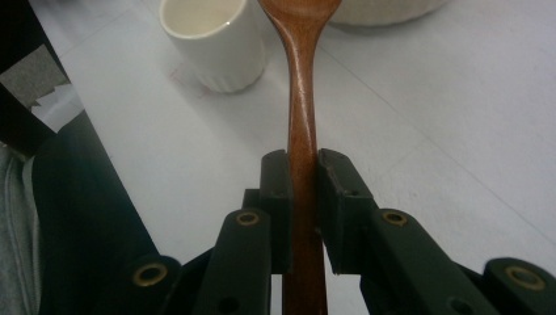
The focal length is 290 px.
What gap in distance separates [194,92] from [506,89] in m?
0.24

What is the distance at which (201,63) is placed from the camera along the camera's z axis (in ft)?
0.67

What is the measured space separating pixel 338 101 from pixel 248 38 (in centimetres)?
8.2

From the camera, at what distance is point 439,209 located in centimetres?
18.1

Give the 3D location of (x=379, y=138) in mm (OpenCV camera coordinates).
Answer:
(74, -14, 204)

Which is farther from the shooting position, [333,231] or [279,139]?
[279,139]

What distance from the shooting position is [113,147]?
24.5 cm

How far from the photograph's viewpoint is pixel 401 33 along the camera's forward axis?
23.3 centimetres

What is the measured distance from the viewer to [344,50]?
0.24 metres

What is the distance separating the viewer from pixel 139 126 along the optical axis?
0.25 meters

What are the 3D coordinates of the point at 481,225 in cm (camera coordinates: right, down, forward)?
(12.6, 4.1, 17.3)

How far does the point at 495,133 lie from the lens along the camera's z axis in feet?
0.63

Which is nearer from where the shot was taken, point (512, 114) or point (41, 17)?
point (512, 114)

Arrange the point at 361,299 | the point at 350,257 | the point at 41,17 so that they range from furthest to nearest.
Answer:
1. the point at 41,17
2. the point at 361,299
3. the point at 350,257

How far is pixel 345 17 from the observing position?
0.22m

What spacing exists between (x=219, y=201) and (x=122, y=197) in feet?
0.48

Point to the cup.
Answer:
(213, 40)

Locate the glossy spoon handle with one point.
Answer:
(302, 118)

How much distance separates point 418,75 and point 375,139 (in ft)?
0.21
